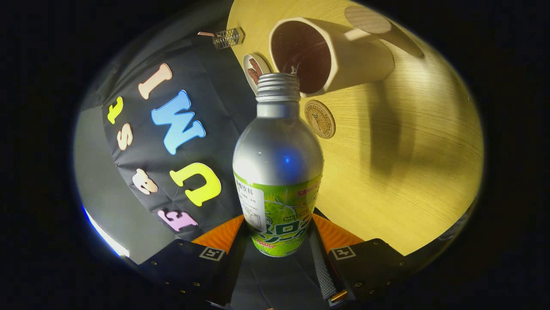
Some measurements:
<question>The spot at 244,71 nearer to the lens than the spot at 164,183?</question>
<answer>Yes</answer>
<question>The spot at 218,154 nearer to the lens than the spot at 278,234?</question>
<answer>No</answer>
<question>The spot at 212,88 nearer to the lens than the spot at 307,186?</question>
<answer>No</answer>
<question>How far off is the spot at 307,186 from the spot at 212,88?</question>
<answer>I'd say 77.5 cm.</answer>
<question>Where along the depth axis is the spot at 343,98, counting from the camera?</question>
<answer>18.5 cm from the camera.</answer>
<question>Estimate, in the real 3D scene, the distance from the spot at 278,234 to the spot at 343,98.</question>
<answer>I'd say 22.4 cm.</answer>
<question>Work out how far the spot at 244,71 is from the spot at 164,183.</question>
<answer>Estimated: 86.3 cm.</answer>
